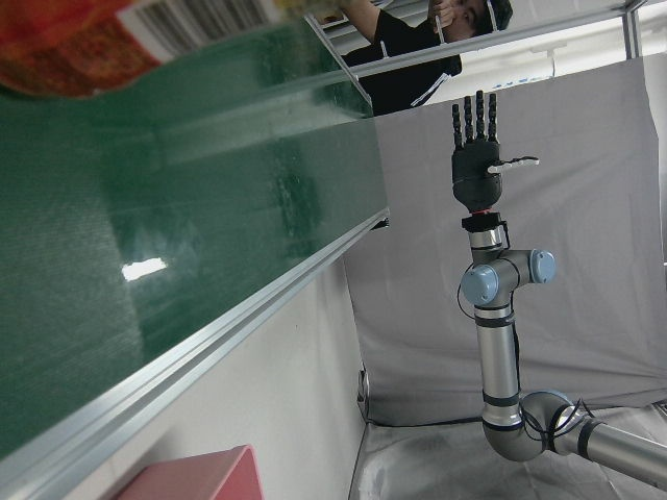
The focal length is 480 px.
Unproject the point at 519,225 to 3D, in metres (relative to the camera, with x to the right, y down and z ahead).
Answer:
(0.535, -0.070, 1.397)

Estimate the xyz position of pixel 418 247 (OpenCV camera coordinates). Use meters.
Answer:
(0.255, -0.007, 1.474)

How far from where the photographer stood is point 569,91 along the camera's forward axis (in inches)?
52.53

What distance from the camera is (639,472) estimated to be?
0.934m

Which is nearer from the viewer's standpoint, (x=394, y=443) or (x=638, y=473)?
(x=638, y=473)

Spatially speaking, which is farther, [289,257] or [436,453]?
[436,453]

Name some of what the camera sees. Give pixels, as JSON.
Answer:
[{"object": "person", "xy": [404, 88]}]

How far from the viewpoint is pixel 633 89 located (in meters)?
1.307

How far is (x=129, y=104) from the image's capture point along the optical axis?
7.15 inches

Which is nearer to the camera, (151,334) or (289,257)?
(151,334)

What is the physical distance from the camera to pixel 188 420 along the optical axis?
55.1cm

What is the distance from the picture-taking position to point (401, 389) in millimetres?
1497

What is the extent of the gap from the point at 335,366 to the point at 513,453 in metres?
0.453

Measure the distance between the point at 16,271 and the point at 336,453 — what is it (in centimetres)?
109.9

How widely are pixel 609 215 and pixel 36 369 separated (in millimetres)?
1496

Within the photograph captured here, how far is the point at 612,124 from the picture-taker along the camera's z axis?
1324mm

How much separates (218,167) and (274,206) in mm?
86

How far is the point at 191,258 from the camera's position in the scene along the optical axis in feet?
0.685
